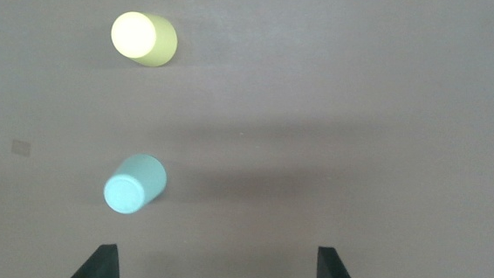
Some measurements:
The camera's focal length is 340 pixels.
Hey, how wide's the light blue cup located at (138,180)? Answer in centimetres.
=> 6.5 cm
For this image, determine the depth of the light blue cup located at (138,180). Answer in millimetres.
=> 454 mm
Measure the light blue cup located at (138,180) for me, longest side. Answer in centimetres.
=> 9.9 cm
